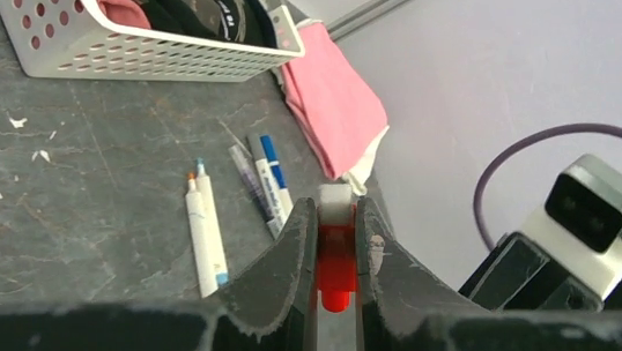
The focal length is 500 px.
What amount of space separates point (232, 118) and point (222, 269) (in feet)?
0.597

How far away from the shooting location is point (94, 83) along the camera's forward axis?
0.385m

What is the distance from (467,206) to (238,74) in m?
0.458

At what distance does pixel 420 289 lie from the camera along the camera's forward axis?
8.2cm

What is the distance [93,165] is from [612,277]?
33.5 centimetres

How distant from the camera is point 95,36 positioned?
1.005 ft

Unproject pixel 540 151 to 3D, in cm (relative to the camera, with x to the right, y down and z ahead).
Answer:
(35.7, -3.7, 75.2)

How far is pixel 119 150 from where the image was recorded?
0.381 m

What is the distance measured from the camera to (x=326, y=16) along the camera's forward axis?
92.9 cm

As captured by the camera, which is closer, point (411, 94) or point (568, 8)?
point (568, 8)

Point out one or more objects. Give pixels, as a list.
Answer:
- red pen cap (335,269)

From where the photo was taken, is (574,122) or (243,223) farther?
(574,122)

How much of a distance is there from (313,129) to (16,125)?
1.248ft

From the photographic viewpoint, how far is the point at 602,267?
270 mm

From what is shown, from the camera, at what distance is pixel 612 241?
26.0cm

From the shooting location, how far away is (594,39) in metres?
0.732

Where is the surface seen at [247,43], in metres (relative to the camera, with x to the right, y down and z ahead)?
(-0.061, -0.130, 0.487)

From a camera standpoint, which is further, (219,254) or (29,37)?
(219,254)
